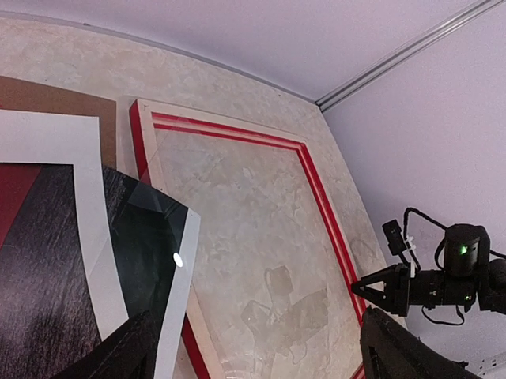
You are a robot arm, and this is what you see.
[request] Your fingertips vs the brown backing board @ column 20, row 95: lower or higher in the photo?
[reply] In the photo, the fingertips appear lower than the brown backing board @ column 20, row 95.
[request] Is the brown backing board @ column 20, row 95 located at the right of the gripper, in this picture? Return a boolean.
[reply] False
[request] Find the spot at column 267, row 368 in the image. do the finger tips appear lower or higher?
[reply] The finger tips are higher in the image.
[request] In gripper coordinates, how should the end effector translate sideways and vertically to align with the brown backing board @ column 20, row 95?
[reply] Move 20.8 cm left and 8.5 cm up.
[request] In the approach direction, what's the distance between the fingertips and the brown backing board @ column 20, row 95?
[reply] 13.5 cm from the fingertips.
